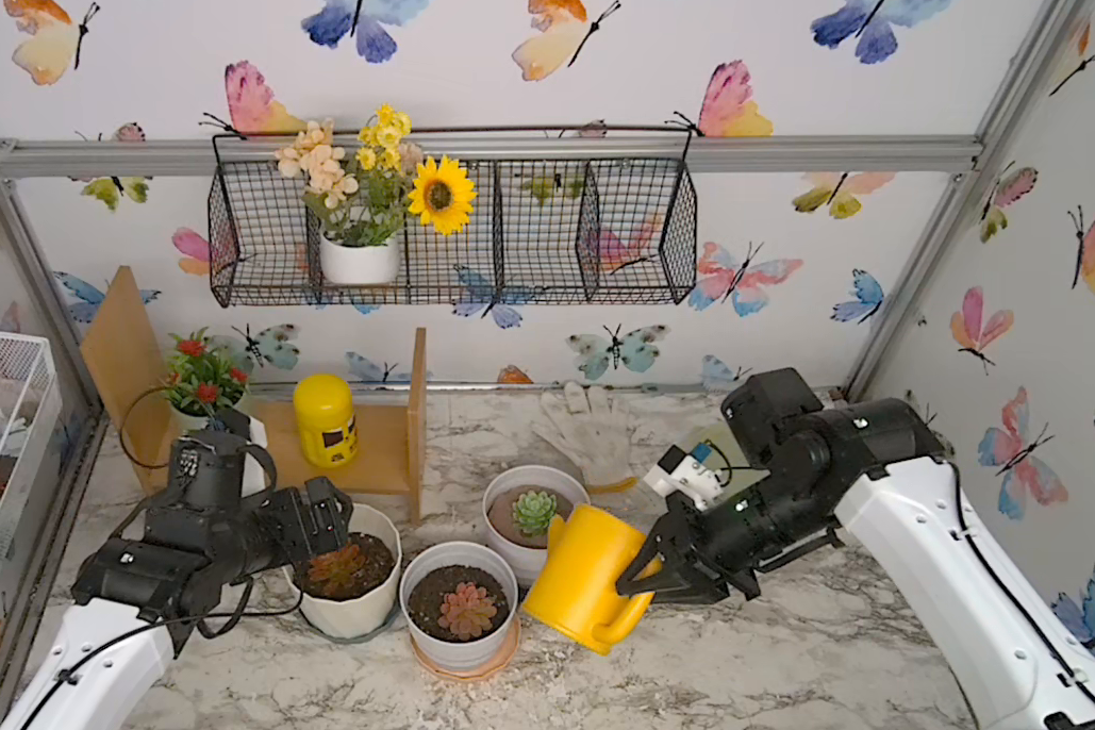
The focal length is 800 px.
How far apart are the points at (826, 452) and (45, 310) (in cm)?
99.7
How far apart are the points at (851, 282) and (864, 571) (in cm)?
40.1
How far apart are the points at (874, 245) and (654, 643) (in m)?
0.601
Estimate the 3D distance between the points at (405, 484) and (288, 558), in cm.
33.8
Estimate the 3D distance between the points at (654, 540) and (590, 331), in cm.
58.0
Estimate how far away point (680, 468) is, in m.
0.726
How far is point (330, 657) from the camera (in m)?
0.960
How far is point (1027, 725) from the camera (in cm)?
43.6
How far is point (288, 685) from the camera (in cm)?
93.7
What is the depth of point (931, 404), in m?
1.106
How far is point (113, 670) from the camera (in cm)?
49.0
